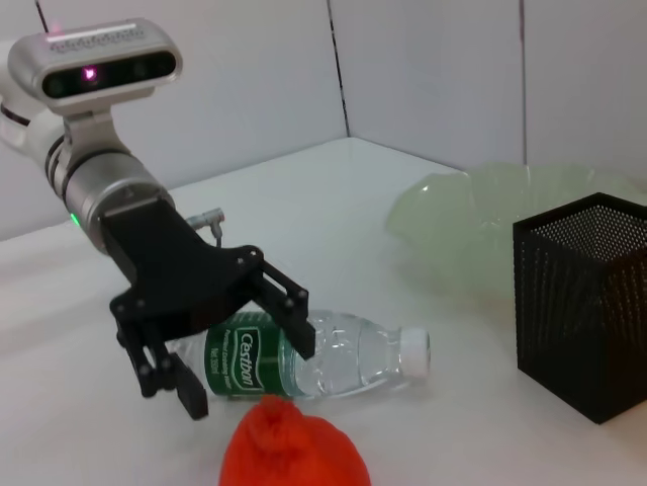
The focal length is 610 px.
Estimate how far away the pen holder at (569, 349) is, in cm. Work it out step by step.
Physical size ≈ 13.1 cm
Opposite edges: (580, 200), (580, 411)
Size in the image = 411 - 200 = 211 px
Depth = focal length · physical size / size in the image = 610 · 13.1 / 211 = 37.9 cm
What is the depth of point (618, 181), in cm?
54.9
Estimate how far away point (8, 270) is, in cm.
74.5
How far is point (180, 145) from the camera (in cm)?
93.1
